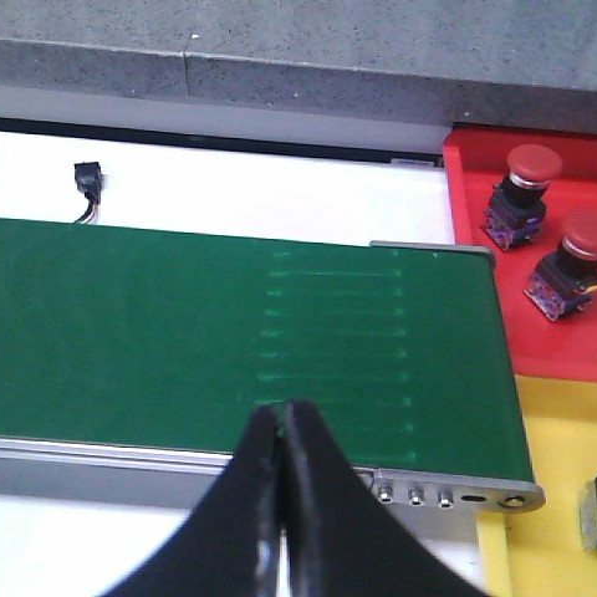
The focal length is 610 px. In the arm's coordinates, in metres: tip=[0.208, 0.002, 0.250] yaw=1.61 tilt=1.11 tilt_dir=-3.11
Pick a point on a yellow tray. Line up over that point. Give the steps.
Yellow tray: pixel (583, 423)
Spot straight below the gripper: below the picture
Gap right in the picture ≈ 0.182 m
Gap up in the picture ≈ 0.142 m
Picture right, in the arm's axes = (cos(yaw), sin(yaw)) = (cos(1.61), sin(1.61)) = (-0.039, 0.999)
Picture up, in the arm's axes = (-sin(yaw), cos(yaw)) = (-0.999, -0.039)
Move = gap right · picture right + gap up · picture up = 0.182 · (-0.039, 0.999) + 0.142 · (-0.999, -0.039) = (-0.149, 0.176) m
New position = tip + move = (0.208, 0.002) + (-0.149, 0.176) = (0.059, 0.178) m
Distance to move = √((-0.149)² + 0.176²) = 0.231 m
Lined up before the move (within 0.02 m)? 0.231 ≥ 0.02, so no
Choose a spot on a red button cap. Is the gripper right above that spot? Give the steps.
Red button cap: pixel (534, 162)
Spot straight below the gripper: below the picture
Gap right in the picture ≈ 0.174 m
Gap up in the picture ≈ 0.300 m
Picture right, in the arm's axes = (cos(yaw), sin(yaw)) = (cos(1.61), sin(1.61)) = (-0.039, 0.999)
Picture up, in the arm's axes = (-sin(yaw), cos(yaw)) = (-0.999, -0.039)
Move = gap right · picture right + gap up · picture up = 0.174 · (-0.039, 0.999) + 0.300 · (-0.999, -0.039) = (-0.306, 0.162) m
New position = tip + move = (0.208, 0.002) + (-0.306, 0.162) = (-0.098, 0.164) m
Distance to move = √((-0.306)² + 0.162²) = 0.346 m
Lined up (within 0.02 m)? 0.346 ≥ 0.02, so no
